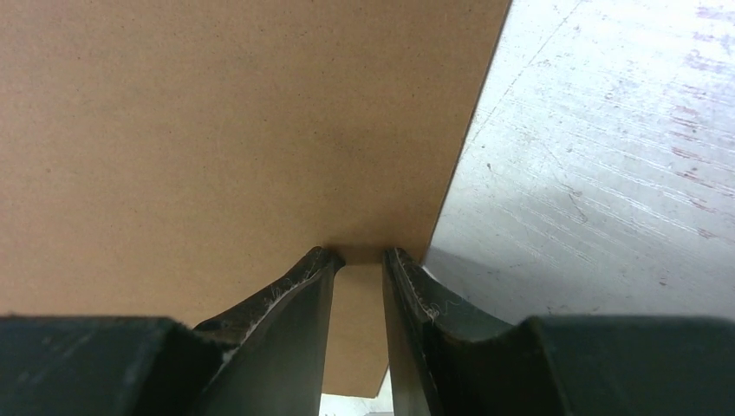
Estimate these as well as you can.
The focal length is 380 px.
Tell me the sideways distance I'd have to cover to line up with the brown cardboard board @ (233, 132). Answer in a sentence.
Measured sideways from the fingers, the position of the brown cardboard board is 1.7 inches to the left.
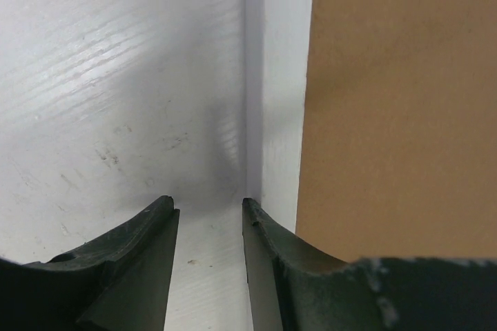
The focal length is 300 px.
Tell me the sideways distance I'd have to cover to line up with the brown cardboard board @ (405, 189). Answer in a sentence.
Measured sideways from the fingers, the position of the brown cardboard board is 4.4 inches to the right.
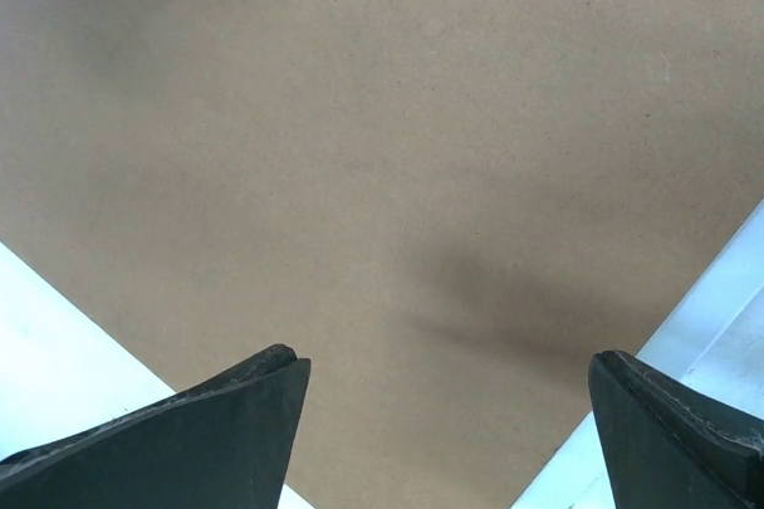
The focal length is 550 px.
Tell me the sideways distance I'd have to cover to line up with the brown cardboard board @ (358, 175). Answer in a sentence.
Measured sideways from the fingers, the position of the brown cardboard board is 1.2 inches to the left.
